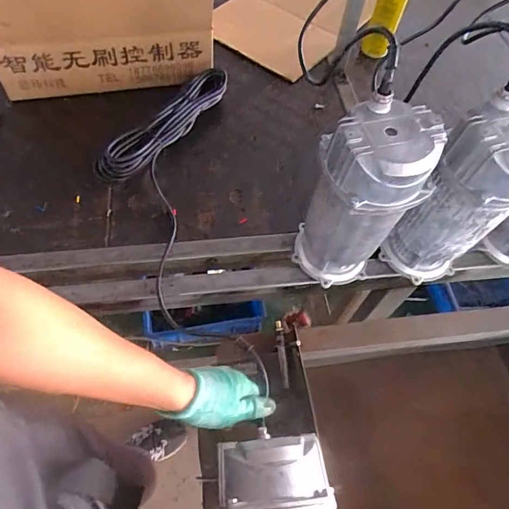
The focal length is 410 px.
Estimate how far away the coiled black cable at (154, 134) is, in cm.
80.1
